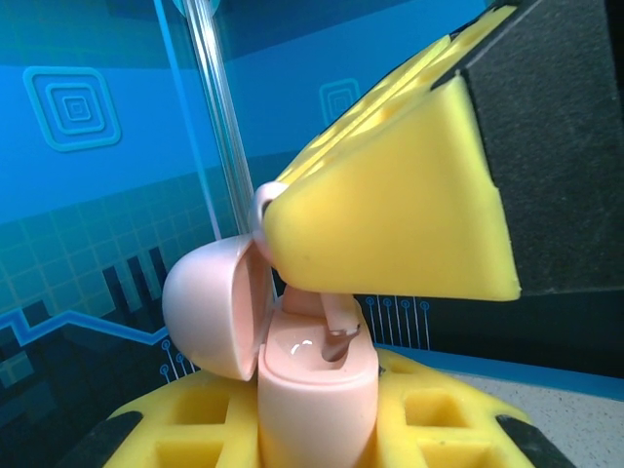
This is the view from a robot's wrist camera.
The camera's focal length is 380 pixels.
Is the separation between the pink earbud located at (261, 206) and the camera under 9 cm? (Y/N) Y
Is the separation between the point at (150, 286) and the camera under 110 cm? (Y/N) Y
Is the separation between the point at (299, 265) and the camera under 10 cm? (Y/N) Y
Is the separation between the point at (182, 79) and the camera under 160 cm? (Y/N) Y
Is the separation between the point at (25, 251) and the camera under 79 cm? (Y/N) Y
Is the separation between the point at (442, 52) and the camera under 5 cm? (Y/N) N
